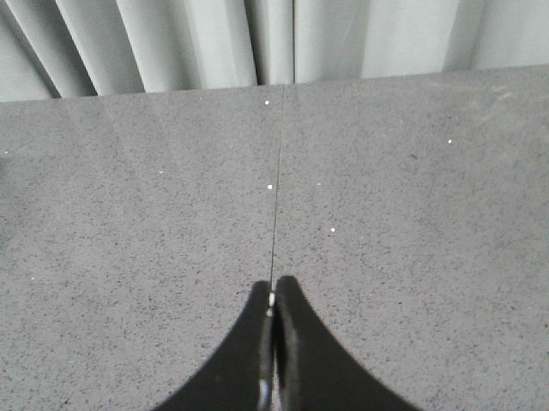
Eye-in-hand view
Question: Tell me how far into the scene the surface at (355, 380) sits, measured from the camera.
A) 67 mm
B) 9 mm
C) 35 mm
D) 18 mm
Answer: A)

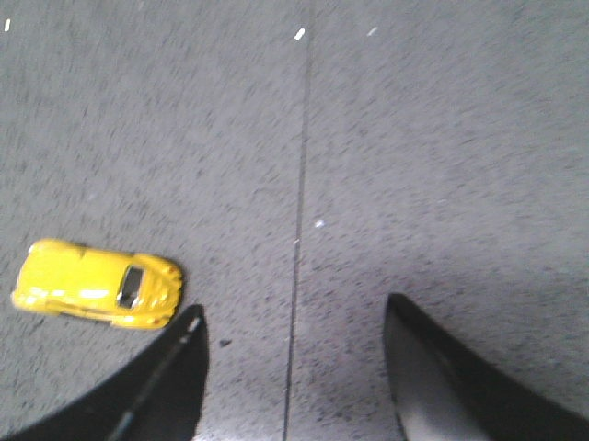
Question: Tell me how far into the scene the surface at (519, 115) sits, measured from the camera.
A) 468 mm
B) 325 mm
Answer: B)

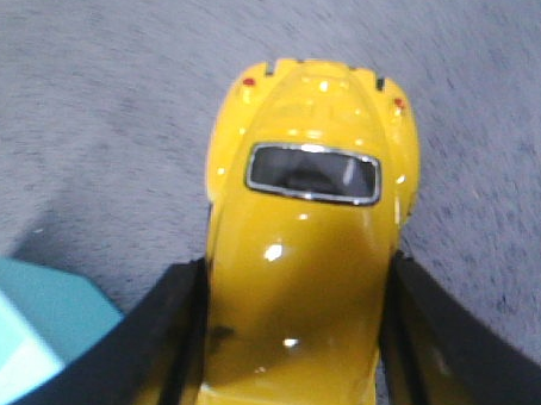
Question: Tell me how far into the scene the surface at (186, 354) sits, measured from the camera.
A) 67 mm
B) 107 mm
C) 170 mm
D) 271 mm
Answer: B)

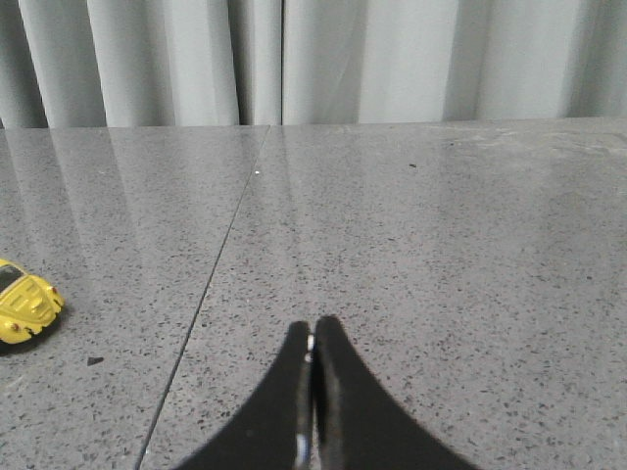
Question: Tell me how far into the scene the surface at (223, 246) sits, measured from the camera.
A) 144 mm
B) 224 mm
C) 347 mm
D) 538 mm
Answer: C)

